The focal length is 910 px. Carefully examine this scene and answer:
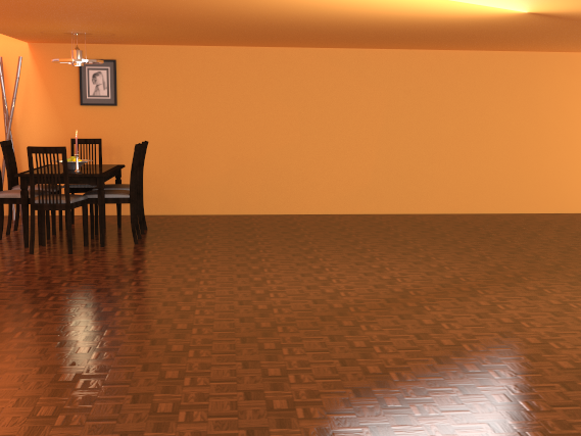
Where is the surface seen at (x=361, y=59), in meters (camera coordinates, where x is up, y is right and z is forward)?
(1.63, 0.74, 9.34)

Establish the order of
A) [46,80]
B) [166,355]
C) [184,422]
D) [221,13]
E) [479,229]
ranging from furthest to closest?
[46,80], [479,229], [221,13], [166,355], [184,422]

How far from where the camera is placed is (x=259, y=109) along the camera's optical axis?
9.33m

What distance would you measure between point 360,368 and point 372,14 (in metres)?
2.99

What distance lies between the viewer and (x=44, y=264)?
6.37 m

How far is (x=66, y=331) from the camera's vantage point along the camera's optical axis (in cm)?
447

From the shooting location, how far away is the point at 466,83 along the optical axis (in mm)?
9446

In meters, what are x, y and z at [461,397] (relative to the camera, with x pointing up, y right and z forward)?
(-0.69, 0.65, 3.41)

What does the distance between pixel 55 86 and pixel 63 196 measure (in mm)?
2577

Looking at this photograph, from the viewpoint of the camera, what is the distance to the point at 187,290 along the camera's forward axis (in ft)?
18.0

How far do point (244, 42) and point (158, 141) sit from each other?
1414 mm

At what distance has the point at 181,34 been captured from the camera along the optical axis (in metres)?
7.81

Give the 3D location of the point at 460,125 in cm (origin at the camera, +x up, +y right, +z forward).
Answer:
(98, 179, 949)

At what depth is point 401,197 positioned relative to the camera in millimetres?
9534

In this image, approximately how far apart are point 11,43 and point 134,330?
18.0 ft

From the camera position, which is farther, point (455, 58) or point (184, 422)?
point (455, 58)

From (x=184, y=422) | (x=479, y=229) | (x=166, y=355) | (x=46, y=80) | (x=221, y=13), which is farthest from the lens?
(x=46, y=80)

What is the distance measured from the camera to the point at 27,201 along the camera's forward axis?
7.11 metres

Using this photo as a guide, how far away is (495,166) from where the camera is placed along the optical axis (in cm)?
957

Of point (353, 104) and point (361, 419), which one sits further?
point (353, 104)

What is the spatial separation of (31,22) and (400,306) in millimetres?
3776

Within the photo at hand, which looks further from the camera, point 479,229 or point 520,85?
point 520,85

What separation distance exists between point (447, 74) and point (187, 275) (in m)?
4.55
